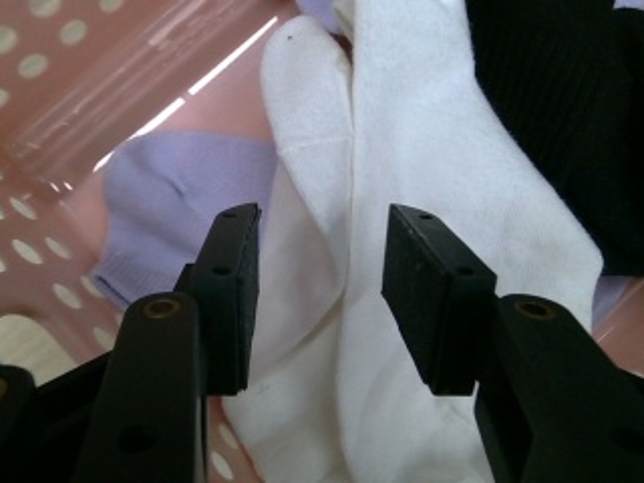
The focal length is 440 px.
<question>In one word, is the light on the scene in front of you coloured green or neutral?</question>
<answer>Neutral</answer>
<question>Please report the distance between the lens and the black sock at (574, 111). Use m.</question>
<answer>Approximately 0.136 meters.</answer>
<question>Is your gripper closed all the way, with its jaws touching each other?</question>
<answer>No, it's open.</answer>
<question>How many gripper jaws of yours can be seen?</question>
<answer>Two jaws</answer>
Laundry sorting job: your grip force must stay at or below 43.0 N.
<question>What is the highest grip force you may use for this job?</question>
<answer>43.0 N</answer>
